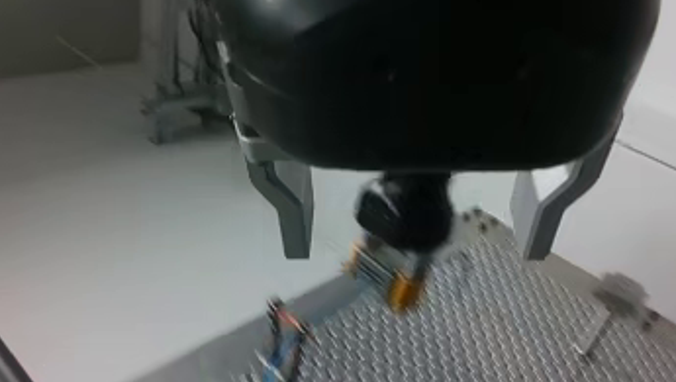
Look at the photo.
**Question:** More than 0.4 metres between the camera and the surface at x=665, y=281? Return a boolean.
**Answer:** True

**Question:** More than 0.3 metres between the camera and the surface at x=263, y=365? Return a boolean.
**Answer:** True

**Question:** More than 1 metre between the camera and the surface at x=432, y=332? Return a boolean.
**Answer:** False

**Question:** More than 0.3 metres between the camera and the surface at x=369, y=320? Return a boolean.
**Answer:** True

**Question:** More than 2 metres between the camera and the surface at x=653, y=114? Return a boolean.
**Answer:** False

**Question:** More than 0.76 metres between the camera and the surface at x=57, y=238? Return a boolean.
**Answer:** True

